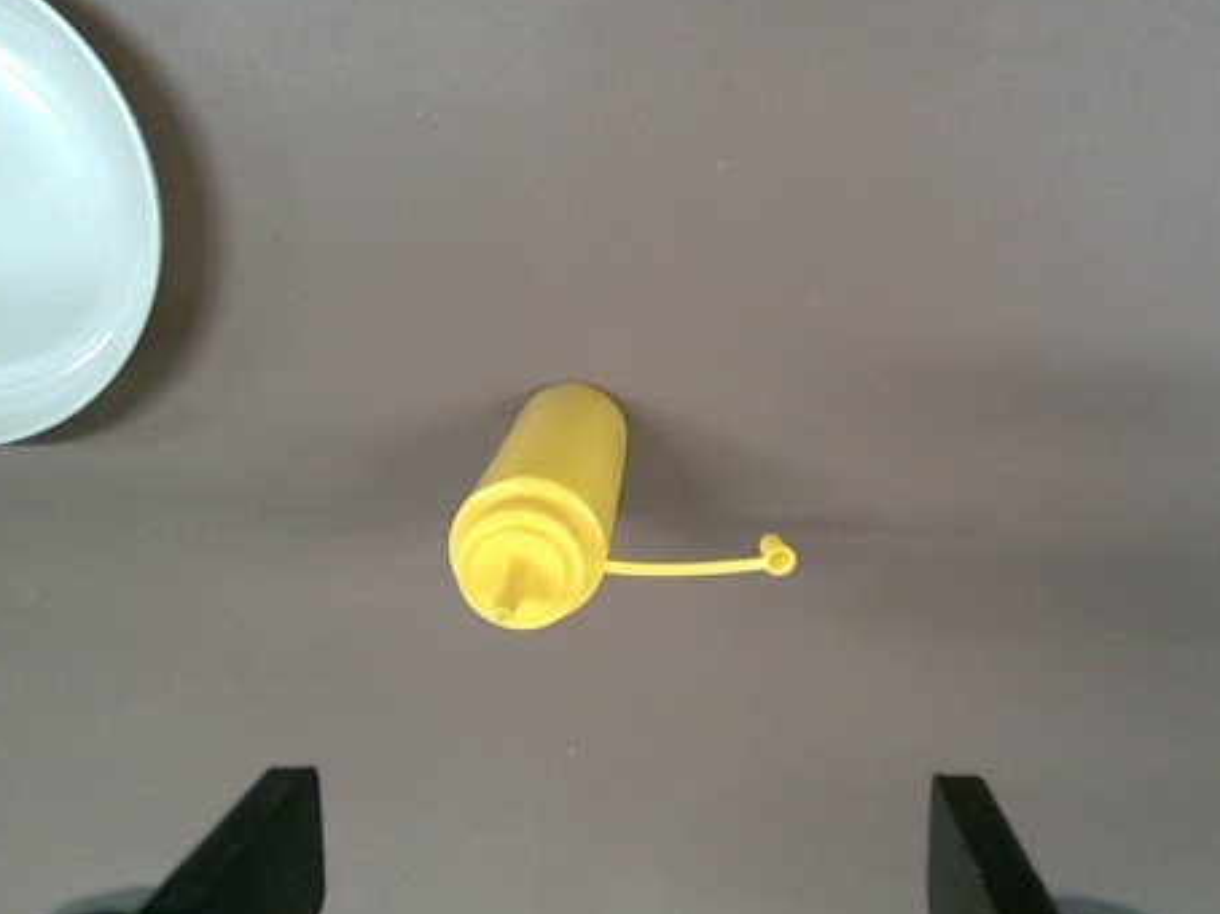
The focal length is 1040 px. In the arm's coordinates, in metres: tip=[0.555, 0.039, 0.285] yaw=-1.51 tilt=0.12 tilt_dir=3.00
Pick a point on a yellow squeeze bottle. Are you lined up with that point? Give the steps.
Yellow squeeze bottle: pixel (530, 533)
Going straight down, the gripper lands at: (686, 405)
Gap right in the image ≈ -0.040 m
Gap up in the image ≈ -0.005 m
Image right, in the arm's axes = (cos(yaw), sin(yaw)) = (cos(-1.51), sin(-1.51)) = (0.061, -0.998)
Image up, in the arm's axes = (-sin(yaw), cos(yaw)) = (0.998, 0.061)
Move = gap right * image right + gap up * image up = -0.040 * (0.061, -0.998) + (-0.005) * (0.998, 0.061) = (-0.007, 0.040) m
New position = tip + move = (0.555, 0.039) + (-0.007, 0.040) = (0.548, 0.079) m
Distance to move = sqrt((-0.007)^2 + 0.040^2) = 0.041 m
Lined up (within 0.02 m)? 0.041 >= 0.02, so no
